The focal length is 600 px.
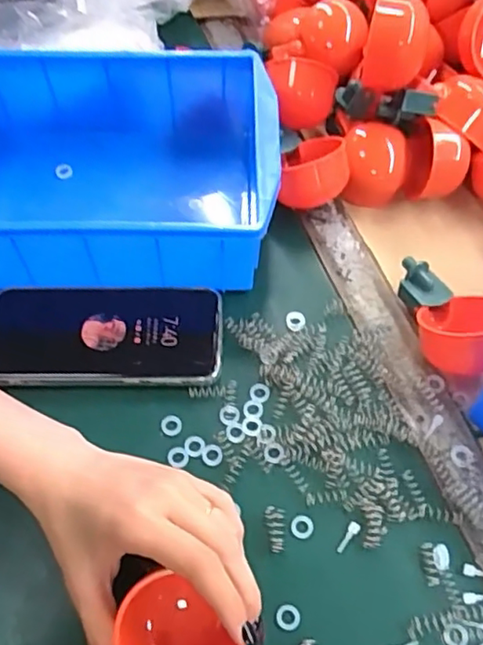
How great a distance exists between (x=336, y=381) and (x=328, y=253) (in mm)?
116

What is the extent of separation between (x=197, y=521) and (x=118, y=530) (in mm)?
39

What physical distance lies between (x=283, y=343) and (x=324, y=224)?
0.124 metres

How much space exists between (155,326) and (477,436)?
234mm

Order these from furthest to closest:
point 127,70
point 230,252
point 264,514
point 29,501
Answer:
point 127,70, point 230,252, point 264,514, point 29,501

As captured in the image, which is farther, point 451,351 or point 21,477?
point 451,351

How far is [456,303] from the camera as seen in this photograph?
0.435 meters

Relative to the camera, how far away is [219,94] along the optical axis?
50.6 centimetres

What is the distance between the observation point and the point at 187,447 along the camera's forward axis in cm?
39.0

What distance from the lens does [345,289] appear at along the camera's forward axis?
457 millimetres

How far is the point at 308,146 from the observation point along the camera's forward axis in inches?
19.50

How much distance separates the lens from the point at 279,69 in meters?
0.496

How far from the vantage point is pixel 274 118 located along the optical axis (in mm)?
441

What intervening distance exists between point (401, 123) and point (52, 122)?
28.3 cm

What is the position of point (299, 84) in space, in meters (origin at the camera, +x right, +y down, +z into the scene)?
(0.047, -0.187, 0.500)

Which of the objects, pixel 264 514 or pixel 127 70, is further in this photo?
pixel 127 70

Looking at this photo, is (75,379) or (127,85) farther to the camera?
(127,85)

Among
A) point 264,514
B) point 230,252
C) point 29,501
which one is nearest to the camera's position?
point 29,501

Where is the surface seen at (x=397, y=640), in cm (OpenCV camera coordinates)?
(9.1, 18.5, 32.9)

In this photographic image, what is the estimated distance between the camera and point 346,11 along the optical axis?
533 mm

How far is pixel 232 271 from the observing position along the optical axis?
0.430 m

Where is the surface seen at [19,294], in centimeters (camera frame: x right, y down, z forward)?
(-16.0, -1.9, 43.7)

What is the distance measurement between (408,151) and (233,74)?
0.155 meters
